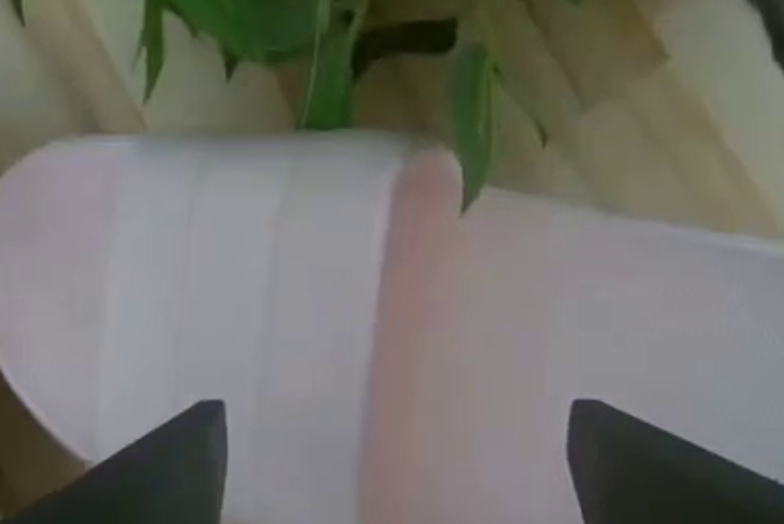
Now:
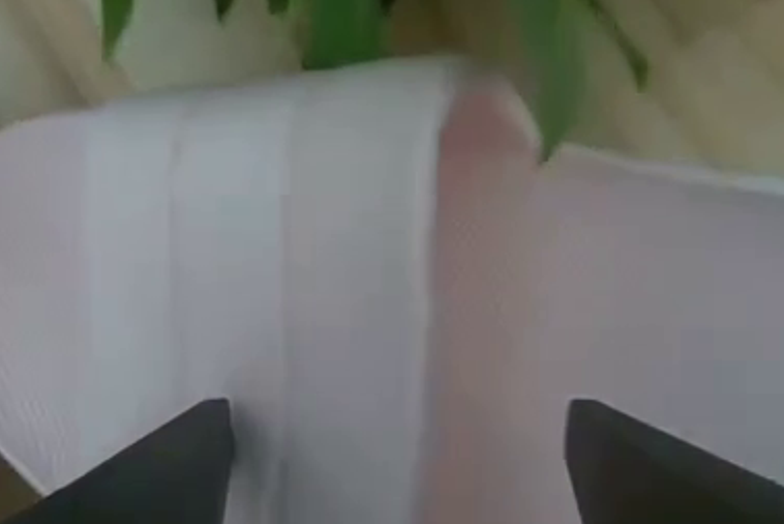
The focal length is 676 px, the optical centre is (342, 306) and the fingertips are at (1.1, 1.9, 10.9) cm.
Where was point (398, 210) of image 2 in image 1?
[362, 248]
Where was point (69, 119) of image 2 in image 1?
[100, 149]
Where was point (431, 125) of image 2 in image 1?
[387, 187]
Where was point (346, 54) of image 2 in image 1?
[326, 123]
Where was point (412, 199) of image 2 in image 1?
[372, 241]
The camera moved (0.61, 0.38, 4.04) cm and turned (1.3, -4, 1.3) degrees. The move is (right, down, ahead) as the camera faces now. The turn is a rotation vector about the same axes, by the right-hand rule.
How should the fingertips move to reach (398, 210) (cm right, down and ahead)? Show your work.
Match in image 1: (362, 248)
Lens distortion: small
With the camera's turn undone = (362, 248) rotated by (-1.3, 4, -1.3) degrees = (408, 262)
Shift in y = 262 - 210 = 52 px
Pixels from centre = 262 - 306 = -44 px
Depth = (focal length × move down - pixels from centre × move ahead) / shift = (676 × 0.38 - (-44) × 4.04) / 52 = (256.88 - (-177.76)) / 52 = 434.64 / 52 = 8.4 cm
Right of the camera = (x - centre x) × depth / focal length = (398 - 342) × 8.4 / 676 = 0.7 cm
Down from the camera = (y - centre y) × depth / focal length = (210 - 306) × 8.4 / 676 = -1.2 cm
From the fingertips = (right, down, depth) - fingertips = (0.7, -1.2, 8.4) - (1.1, 1.9, 10.9) = (-0.4, -3.1, -2.5) cm
Between the fingers? no
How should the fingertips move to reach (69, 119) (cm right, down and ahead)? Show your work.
Match in image 1: (100, 149)
Lens distortion: small
With the camera's turn undone = (100, 149) rotated by (-1.3, 4, -1.3) degrees = (150, 173)
Shift in x = 150 - 69 = 81 px
Pixels from centre = 150 - 342 = -192 px
Depth = (focal length × move right - pixels from centre × move ahead) / shift = (676 × 0.61 - (-192) × 4.04) / 81 = (412.36 - (-775.68)) / 81 = 1188.04 / 81 = 14.7 cm
Right of the camera = (x - centre x) × depth / focal length = (69 - 342) × 14.7 / 676 = -5.9 cm
Down from the camera = (y - centre y) × depth / focal length = (119 - 306) × 14.7 / 676 = -4.1 cm
From the fingertips = (right, down, depth) - fingertips = (-5.9, -4.1, 14.7) - (1.1, 1.9, 10.9) = (-7.0, -6.0, 3.8) cm
Between the fingers? no
